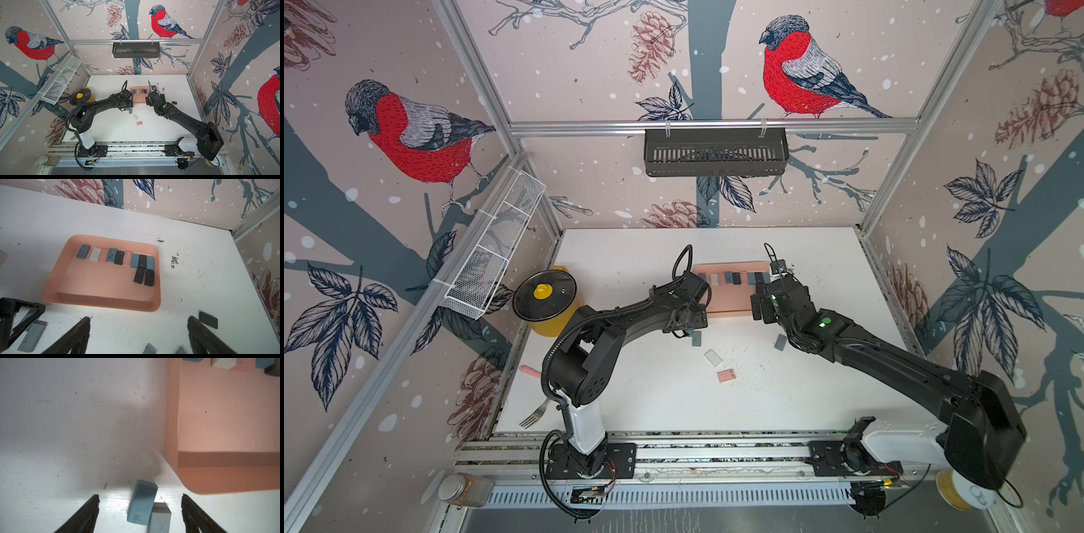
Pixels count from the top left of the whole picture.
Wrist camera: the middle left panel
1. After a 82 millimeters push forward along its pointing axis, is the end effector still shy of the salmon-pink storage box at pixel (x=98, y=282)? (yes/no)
yes
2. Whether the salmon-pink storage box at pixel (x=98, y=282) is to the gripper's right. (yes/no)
no
